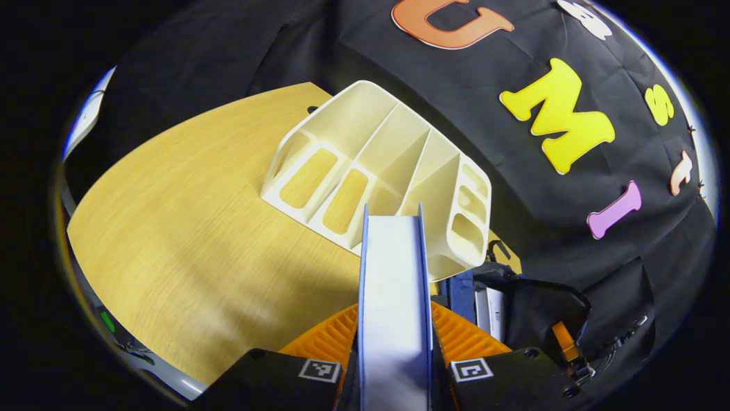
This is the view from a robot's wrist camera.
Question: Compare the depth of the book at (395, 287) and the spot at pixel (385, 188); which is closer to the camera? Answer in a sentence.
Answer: From the camera's viewpoint, the closer of the book at (395, 287) and the spot at pixel (385, 188) is the book at (395, 287).

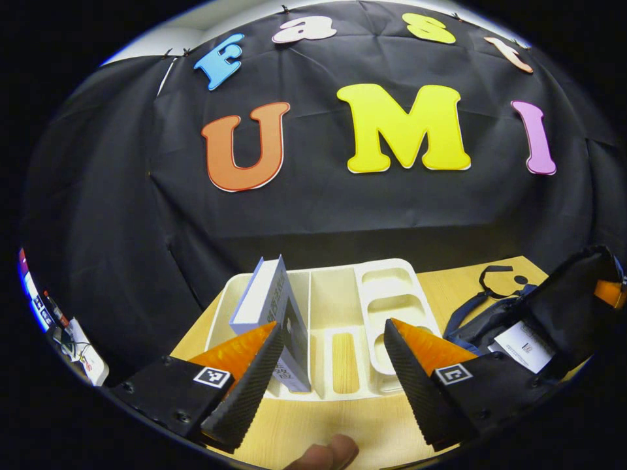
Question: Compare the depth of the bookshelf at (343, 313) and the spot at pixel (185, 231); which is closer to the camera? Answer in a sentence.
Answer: From the camera's viewpoint, the closer of the bookshelf at (343, 313) and the spot at pixel (185, 231) is the bookshelf at (343, 313).

